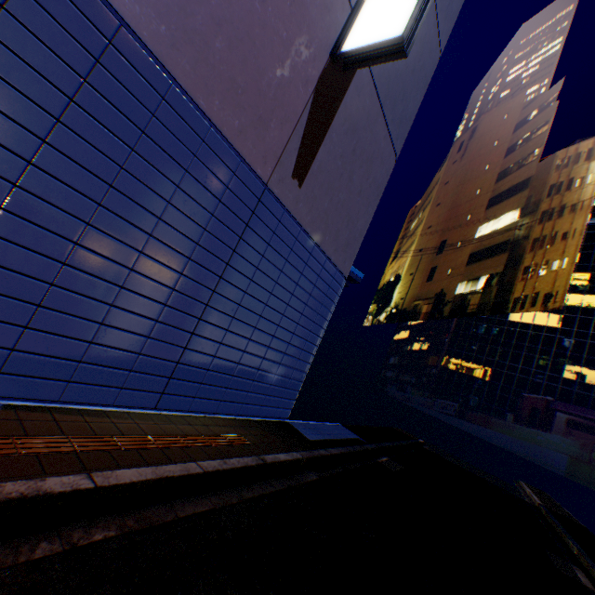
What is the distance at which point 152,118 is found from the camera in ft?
12.9

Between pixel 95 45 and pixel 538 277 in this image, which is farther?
pixel 538 277

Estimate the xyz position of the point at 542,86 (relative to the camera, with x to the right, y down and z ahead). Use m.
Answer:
(25.17, -21.63, 30.56)

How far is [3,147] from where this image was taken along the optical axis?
2953 millimetres

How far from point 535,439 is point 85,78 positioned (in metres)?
109

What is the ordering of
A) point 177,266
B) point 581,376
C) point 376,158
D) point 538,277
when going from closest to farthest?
point 177,266, point 376,158, point 538,277, point 581,376

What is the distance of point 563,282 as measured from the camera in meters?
18.4

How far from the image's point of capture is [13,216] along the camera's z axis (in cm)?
313

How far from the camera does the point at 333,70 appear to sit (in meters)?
6.46

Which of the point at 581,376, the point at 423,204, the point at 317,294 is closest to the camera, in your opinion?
the point at 317,294

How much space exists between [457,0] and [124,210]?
14.2 m

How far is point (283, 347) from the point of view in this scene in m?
7.48

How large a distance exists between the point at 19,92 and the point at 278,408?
746 centimetres

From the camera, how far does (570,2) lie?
3272cm

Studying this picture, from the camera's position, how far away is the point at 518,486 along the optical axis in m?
19.0

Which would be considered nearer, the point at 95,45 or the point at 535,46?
the point at 95,45

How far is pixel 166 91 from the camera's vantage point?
3.98 meters

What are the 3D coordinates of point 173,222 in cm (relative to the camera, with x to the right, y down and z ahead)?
(-187, -113, 449)

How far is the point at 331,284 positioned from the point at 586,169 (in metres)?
24.0

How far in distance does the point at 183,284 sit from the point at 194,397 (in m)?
2.25

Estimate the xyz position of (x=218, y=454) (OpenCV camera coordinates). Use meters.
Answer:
(-1.20, 2.37, 4.49)

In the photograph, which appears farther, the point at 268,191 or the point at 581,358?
the point at 581,358

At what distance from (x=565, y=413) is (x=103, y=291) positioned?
10757 cm
